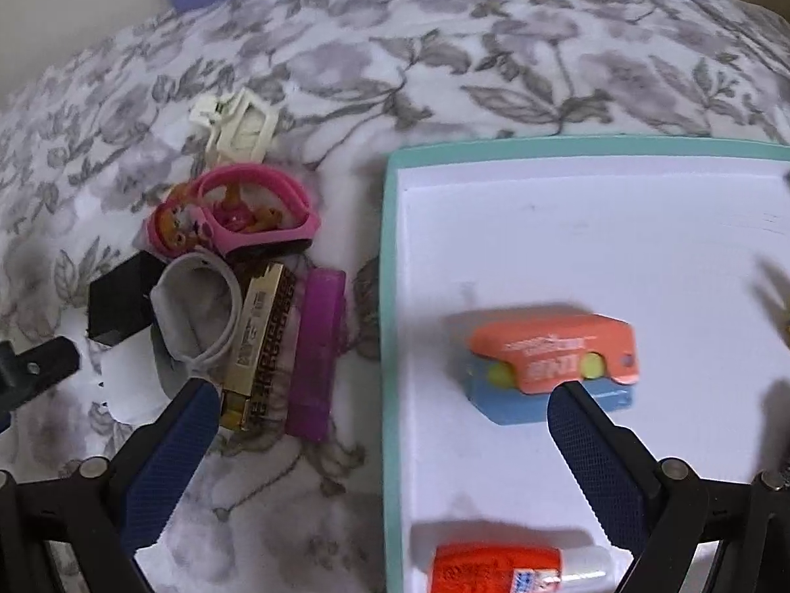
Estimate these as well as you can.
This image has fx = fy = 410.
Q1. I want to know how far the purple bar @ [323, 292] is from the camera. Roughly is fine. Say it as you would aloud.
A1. Nineteen centimetres.

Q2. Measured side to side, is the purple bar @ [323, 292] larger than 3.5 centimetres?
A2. No.

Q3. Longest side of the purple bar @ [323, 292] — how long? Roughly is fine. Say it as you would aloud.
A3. Eight centimetres.

